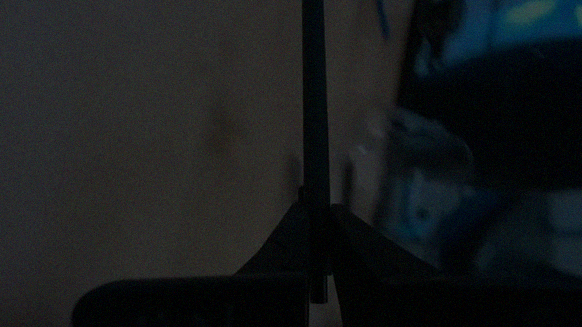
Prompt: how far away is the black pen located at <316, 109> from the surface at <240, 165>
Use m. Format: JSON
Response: {"result_m": 0.191}

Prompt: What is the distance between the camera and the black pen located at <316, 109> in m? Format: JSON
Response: {"result_m": 0.106}

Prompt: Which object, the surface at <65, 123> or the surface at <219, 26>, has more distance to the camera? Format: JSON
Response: {"result": "surface at <219, 26>"}

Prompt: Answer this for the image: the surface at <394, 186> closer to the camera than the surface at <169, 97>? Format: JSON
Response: {"result": false}

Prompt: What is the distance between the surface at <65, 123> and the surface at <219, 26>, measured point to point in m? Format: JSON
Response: {"result_m": 0.147}

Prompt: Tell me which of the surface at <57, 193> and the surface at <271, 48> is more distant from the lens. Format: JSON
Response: {"result": "surface at <271, 48>"}

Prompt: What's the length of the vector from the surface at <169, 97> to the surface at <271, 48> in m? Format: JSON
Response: {"result_m": 0.111}

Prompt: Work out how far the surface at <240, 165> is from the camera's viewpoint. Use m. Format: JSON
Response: {"result_m": 0.286}

